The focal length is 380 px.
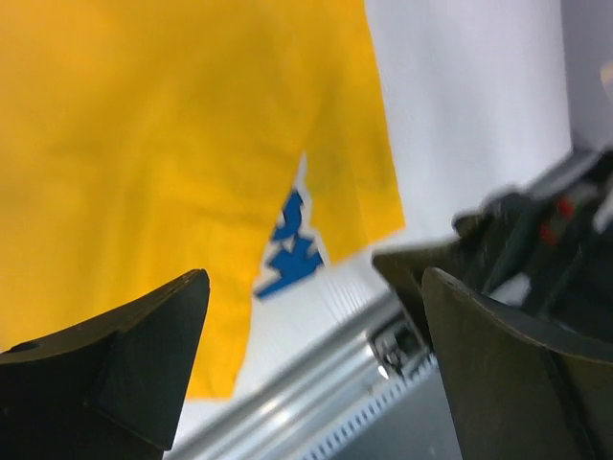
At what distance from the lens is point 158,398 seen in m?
0.103

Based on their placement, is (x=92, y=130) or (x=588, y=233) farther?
(x=92, y=130)

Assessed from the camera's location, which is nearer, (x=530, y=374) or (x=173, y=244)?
(x=530, y=374)

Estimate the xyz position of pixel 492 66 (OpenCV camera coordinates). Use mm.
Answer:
(181, -163, 369)

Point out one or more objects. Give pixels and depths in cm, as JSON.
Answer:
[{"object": "mat", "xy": [144, 144], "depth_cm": 26.4}]

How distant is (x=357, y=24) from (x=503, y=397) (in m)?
0.297

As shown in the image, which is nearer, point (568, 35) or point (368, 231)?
point (368, 231)

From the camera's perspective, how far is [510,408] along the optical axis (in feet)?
0.267

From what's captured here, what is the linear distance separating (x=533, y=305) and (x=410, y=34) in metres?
0.252

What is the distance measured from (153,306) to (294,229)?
23.4 centimetres

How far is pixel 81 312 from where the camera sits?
0.920ft

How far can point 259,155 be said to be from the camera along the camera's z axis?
300mm

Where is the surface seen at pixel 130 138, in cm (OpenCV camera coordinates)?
(-12.6, -6.4, 25.9)

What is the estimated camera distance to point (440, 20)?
0.330 meters

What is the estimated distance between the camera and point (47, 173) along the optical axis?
0.805ft

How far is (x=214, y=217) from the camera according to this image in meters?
0.300

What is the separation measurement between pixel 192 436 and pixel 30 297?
19.7cm

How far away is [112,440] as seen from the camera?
81 millimetres
